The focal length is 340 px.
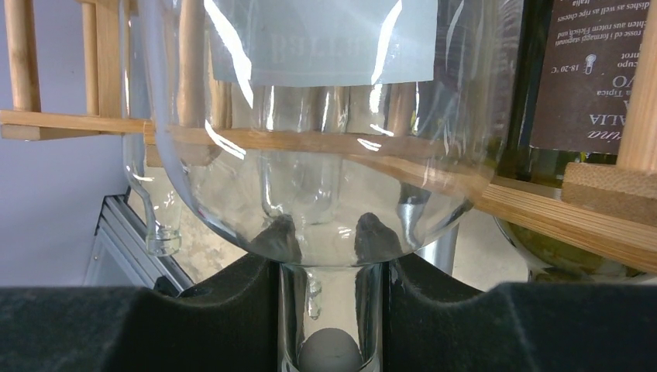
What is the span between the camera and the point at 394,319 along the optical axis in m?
0.083

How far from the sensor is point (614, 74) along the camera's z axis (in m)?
0.097

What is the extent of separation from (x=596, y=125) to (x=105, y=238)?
0.747 meters

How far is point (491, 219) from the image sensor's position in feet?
0.960

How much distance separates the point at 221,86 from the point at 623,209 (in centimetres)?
8.6

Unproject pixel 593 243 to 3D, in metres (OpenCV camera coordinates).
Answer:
(0.051, 0.010, 0.066)

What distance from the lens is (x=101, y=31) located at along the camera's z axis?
0.936 feet

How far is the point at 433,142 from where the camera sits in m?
0.080

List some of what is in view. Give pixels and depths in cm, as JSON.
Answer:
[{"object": "wine bottle", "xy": [325, 155], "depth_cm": 7.7}]

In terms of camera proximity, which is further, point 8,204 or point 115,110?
point 8,204

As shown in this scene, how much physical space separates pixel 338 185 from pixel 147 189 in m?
0.261

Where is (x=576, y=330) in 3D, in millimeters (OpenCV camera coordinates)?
(23, 13, 32)

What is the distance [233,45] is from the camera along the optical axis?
7.5 centimetres

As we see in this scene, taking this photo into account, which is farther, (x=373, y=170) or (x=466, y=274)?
(x=466, y=274)

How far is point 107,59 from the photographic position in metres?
0.289

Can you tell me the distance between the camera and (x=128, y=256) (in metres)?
0.600

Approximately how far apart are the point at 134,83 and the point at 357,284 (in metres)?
0.291
